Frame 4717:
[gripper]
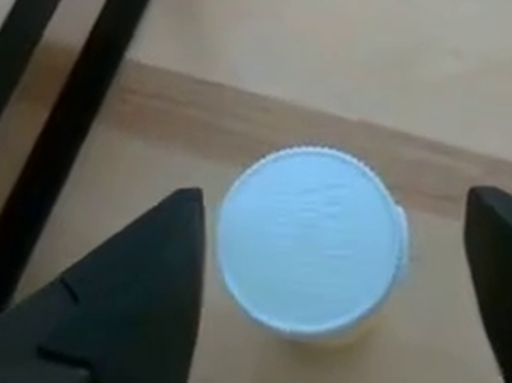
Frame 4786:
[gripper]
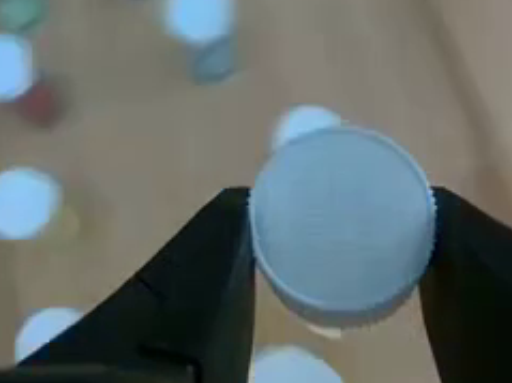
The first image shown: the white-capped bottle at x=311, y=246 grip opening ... 2.7 centimeters.
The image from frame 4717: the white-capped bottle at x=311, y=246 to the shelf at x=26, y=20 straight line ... 8.0 centimeters.
